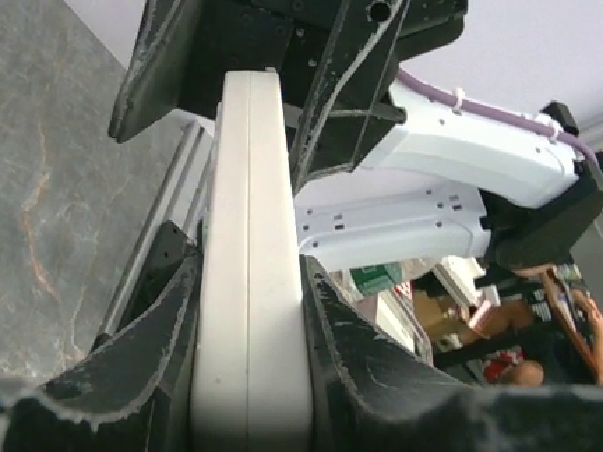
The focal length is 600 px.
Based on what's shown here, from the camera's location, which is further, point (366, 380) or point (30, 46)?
point (30, 46)

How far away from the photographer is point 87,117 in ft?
2.087

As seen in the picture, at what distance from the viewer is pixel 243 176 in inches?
5.77

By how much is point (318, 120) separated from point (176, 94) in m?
0.077

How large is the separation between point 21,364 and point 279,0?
360 millimetres

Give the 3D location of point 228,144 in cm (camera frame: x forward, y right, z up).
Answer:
(16.1, -2.0, 2.2)

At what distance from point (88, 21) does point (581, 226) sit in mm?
585

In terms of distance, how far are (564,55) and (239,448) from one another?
76.9 centimetres

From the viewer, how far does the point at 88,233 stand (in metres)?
0.573

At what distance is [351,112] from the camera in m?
0.243

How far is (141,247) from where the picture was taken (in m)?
0.629

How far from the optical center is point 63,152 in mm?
585

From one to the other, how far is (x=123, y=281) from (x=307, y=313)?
51.4cm

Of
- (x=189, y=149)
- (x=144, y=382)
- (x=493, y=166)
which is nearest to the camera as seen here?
(x=144, y=382)

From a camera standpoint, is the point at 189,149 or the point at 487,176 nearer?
the point at 487,176

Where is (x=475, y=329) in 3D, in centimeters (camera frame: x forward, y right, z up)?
(350.2, 96.7, -57.8)

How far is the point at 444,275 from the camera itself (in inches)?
59.11

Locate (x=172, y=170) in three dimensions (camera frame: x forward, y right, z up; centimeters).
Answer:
(73.4, -16.1, 6.9)

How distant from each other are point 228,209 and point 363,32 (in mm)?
108

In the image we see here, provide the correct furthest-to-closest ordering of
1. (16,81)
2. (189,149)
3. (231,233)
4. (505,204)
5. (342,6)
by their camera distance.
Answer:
1. (189,149)
2. (16,81)
3. (505,204)
4. (342,6)
5. (231,233)

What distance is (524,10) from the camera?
0.710m

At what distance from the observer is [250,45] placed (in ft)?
0.805

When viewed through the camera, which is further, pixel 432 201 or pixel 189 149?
pixel 189 149
